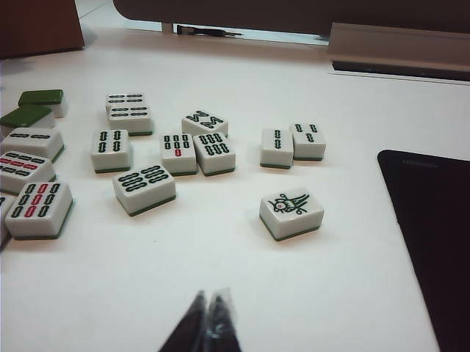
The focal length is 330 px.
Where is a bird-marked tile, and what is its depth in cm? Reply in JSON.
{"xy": [291, 213], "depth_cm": 26.3}
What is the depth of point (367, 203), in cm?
31.2
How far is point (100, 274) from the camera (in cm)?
23.4
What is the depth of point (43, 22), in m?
0.525
